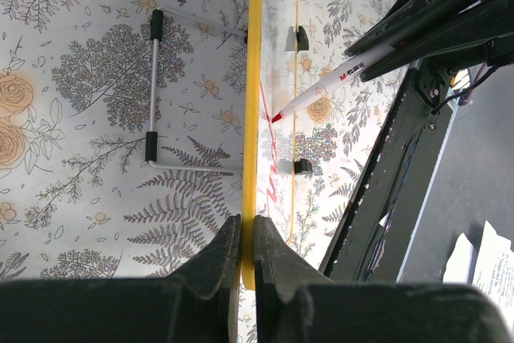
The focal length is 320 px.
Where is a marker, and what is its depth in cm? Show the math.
Location: (340, 77)
Edge pixels: (273, 122), (389, 42)
Span in pixels = √((389 - 273)² + (122 - 42)²) = 141 px
Actual span ≈ 7.4 cm
Depth = focal length · actual span / span in pixels = 320 · 7.4 / 141 = 16.8 cm
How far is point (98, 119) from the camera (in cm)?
27.5
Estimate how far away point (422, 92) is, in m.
0.51
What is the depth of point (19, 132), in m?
0.25
